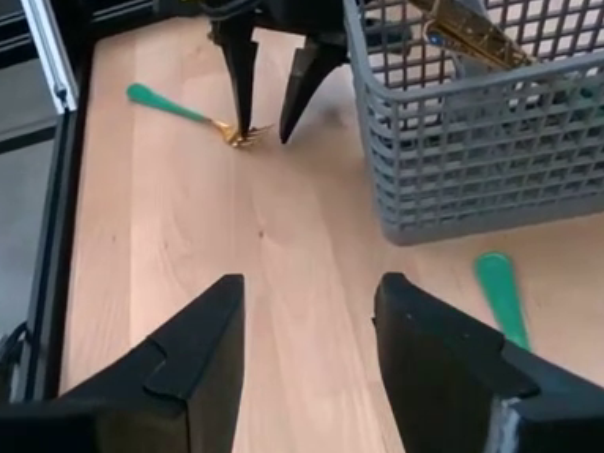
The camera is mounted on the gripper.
Looking at this frame, should the TCP go left to align with the fork?
Answer:
Yes.
In the approach direction, what's the distance between the fingertips and the fork?
Answer:
381 millimetres.
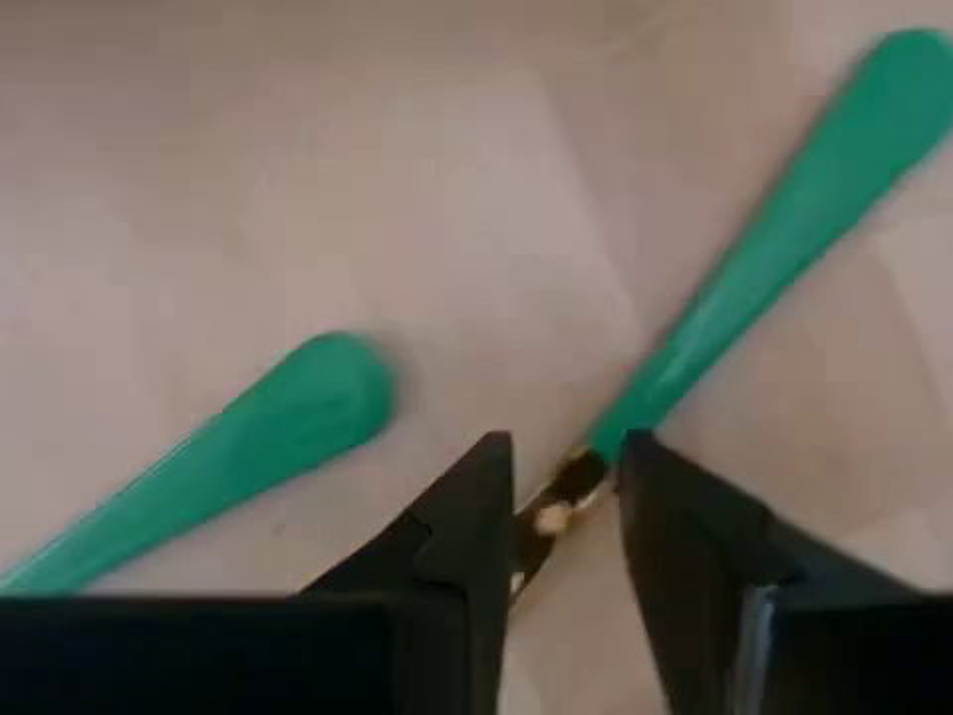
Looking at this frame, should the TCP go left to align with the teal handle at (312, 410)?
Answer:
Yes.
In the approach direction, what's the distance between the fingertips and the teal handle at (312, 410)?
Answer:
21 millimetres.
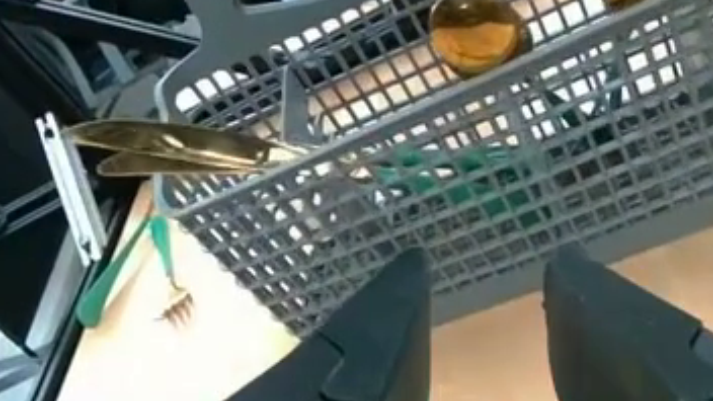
In the approach direction, what's the distance between the fingertips and the gold spoon at (481, 39)?
Answer:
167 millimetres.
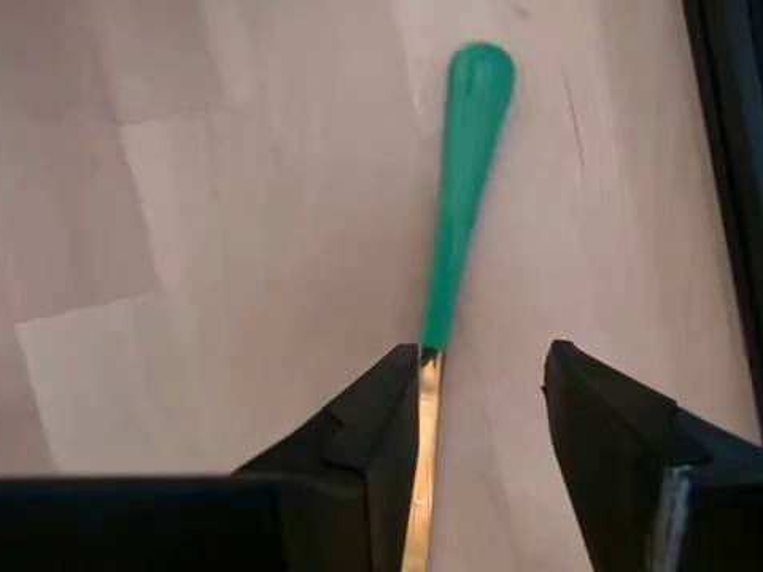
In the approach direction, what's the distance between the fingertips and the teal handle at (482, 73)?
Answer:
94 millimetres.
